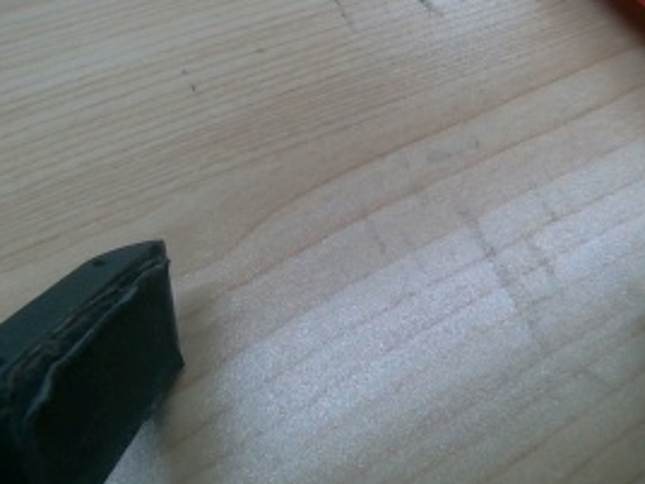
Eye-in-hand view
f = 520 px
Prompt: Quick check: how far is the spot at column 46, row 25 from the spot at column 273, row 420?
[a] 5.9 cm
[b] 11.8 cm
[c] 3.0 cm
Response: [b] 11.8 cm

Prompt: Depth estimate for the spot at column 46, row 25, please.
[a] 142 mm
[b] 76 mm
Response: [a] 142 mm

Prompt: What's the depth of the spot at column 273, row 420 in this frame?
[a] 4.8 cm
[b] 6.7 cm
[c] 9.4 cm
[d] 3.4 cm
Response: [c] 9.4 cm

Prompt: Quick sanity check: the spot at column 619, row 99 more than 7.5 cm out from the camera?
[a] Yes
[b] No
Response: [a] Yes

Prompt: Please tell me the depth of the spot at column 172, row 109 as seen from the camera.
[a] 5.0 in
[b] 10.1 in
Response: [a] 5.0 in

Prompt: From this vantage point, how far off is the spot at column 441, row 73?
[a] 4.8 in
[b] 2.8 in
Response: [a] 4.8 in

